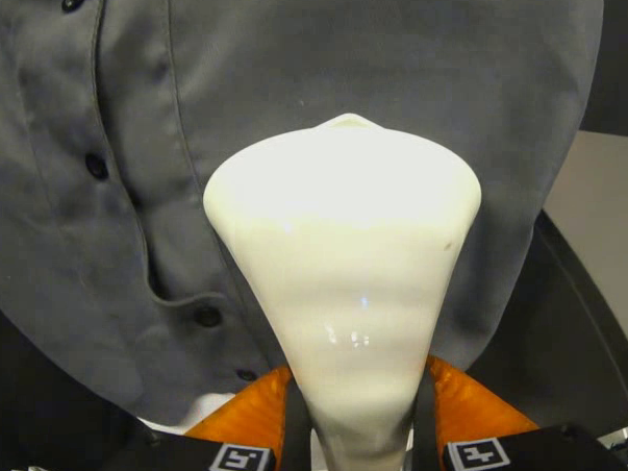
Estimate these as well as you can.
What's the distance to the point at (578,415) from the camera position? Tell me briefly.
Looks like 142 millimeters.
What's the distance to the point at (593,344) from the camera position? Tell me briefly.
Looks like 154 millimeters.
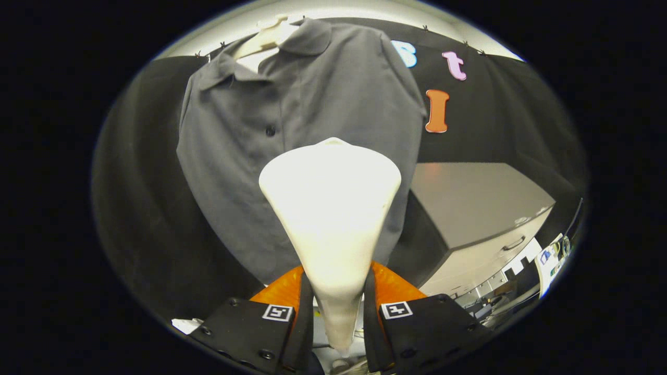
What's the distance to the point at (207,175) from the camera position? Tell me briefly.
Looks like 228 millimeters.
What's the distance to the point at (226,209) from the camera position? Tell me briefly.
Looks like 271 millimeters.
